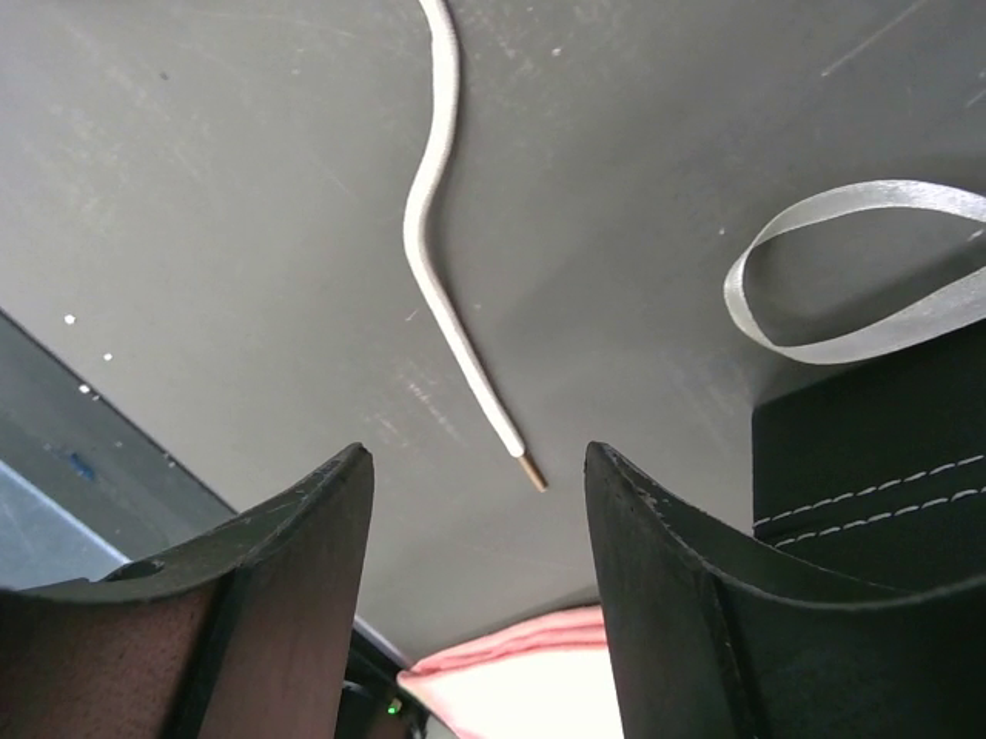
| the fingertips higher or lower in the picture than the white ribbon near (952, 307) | lower |
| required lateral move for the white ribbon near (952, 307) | right |
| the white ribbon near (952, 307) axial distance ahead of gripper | 0.8 in |
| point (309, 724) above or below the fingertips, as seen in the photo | below |
